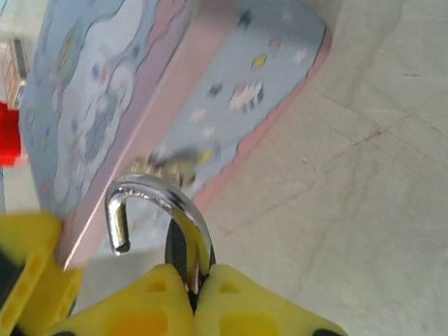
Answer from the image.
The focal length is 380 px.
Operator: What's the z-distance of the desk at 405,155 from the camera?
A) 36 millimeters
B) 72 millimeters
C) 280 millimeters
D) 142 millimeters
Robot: D
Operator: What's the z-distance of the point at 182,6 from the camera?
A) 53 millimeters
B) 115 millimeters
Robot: B
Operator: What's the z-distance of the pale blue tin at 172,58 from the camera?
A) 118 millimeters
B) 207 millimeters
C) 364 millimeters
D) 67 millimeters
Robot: A
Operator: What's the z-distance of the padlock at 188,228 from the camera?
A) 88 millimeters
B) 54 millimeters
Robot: A
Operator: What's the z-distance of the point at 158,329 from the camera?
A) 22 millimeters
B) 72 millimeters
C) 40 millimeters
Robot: B
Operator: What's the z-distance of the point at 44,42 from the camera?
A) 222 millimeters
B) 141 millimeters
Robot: A
